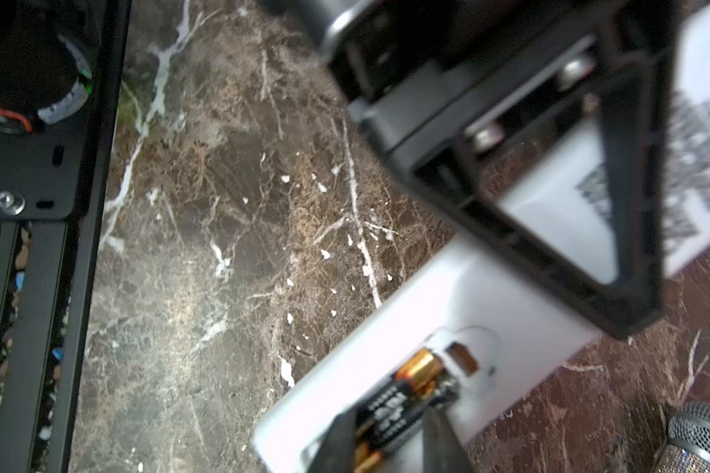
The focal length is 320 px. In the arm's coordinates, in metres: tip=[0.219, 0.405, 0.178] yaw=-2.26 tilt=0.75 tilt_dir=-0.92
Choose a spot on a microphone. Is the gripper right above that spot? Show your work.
Microphone: at (708, 452)
Spot straight below the gripper: (382, 430)
Gap right in the image: about 0.289 m
Gap up in the image: about -0.057 m
Image right, in the arm's axes = (cos(yaw), sin(yaw)) = (cos(-2.26), sin(-2.26)) = (-0.636, -0.772)
Image up, in the arm's axes = (-sin(yaw), cos(yaw)) = (0.772, -0.636)
Move = gap right * image right + gap up * image up = 0.289 * (-0.636, -0.772) + (-0.057) * (0.772, -0.636) = (-0.228, -0.187) m
New position = tip + move = (0.219, 0.405) + (-0.228, -0.187) = (-0.009, 0.218) m
Distance to move = sqrt((-0.228)^2 + (-0.187)^2) = 0.295 m
Lined up (within 0.02 m)? 0.295 >= 0.02, so no
